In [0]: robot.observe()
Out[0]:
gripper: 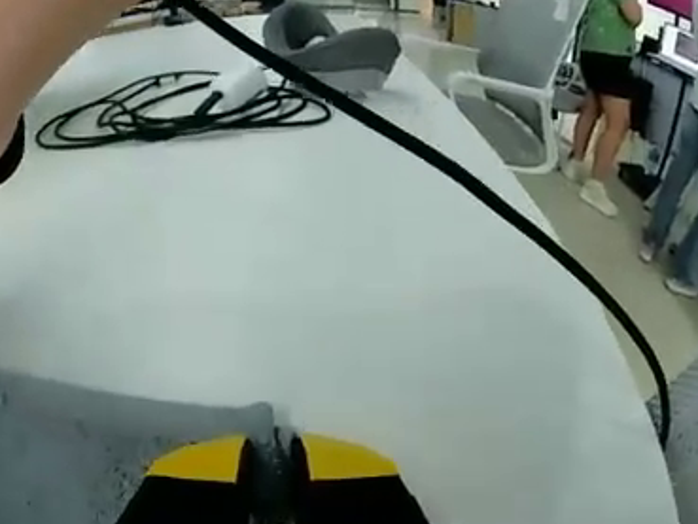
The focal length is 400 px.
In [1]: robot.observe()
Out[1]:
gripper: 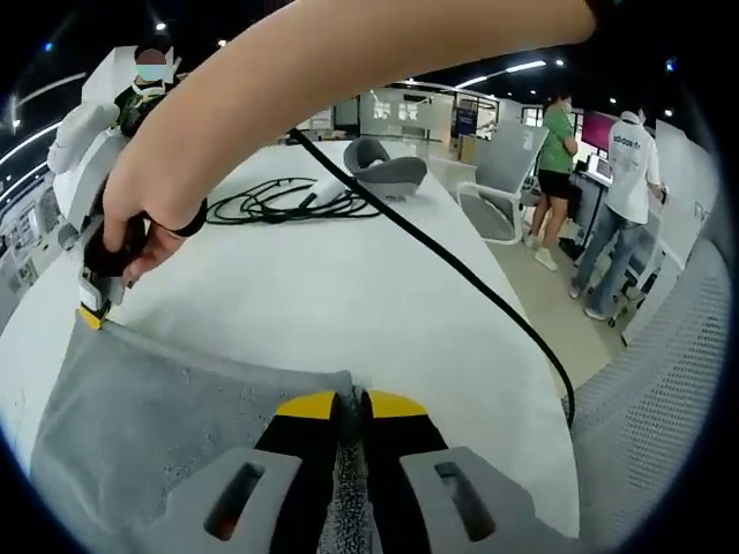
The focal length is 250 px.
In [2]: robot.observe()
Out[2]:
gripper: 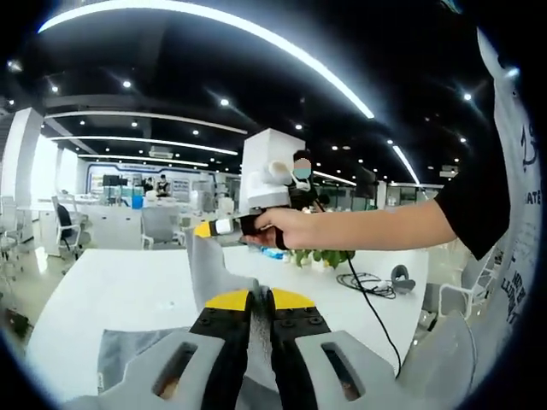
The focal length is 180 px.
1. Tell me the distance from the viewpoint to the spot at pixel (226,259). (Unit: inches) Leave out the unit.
39.4
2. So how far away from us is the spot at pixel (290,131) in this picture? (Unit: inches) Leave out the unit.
155.1
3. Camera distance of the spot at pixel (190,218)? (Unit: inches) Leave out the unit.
104.8
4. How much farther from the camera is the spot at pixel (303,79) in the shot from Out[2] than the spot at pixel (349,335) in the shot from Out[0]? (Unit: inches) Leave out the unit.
81.9
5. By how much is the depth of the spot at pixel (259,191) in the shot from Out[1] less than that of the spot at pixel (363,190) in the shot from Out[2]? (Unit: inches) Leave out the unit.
63.8
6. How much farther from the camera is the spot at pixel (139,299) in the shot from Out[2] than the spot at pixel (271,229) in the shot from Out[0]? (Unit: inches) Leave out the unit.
8.8
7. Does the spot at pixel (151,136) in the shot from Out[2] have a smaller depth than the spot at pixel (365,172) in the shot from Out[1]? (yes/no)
No
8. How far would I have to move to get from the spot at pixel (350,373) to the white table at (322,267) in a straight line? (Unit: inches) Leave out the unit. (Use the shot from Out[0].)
2.5
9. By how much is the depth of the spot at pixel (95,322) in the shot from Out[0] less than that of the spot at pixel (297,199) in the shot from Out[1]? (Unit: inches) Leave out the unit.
10.4
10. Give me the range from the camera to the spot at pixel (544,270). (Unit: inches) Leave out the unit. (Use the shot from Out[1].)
66.5
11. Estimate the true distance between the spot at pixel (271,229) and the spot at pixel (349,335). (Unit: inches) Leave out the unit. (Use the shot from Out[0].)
3.3
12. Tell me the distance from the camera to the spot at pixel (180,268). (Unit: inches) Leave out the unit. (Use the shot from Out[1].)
9.7
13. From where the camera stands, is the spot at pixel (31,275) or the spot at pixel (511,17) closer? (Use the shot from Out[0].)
spot at pixel (31,275)
